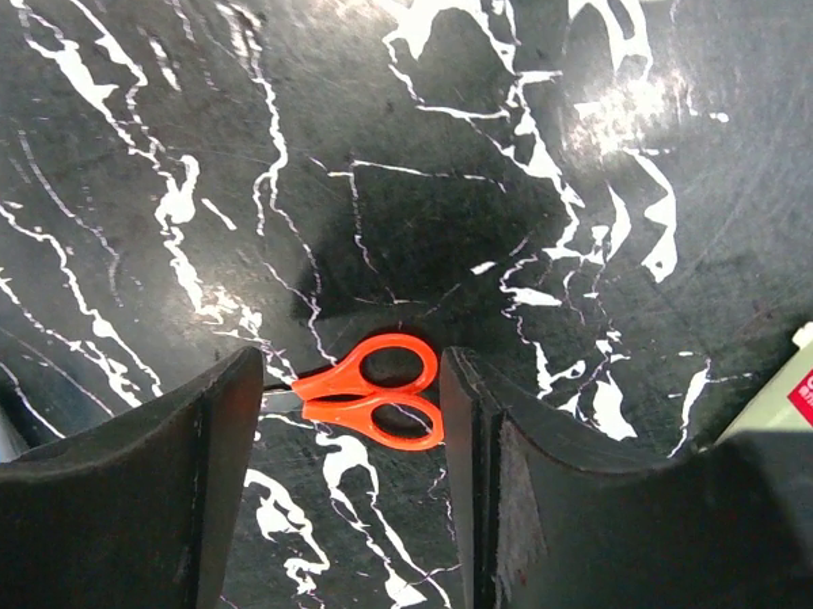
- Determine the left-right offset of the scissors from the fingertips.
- 0.3 cm left to line up with the scissors.
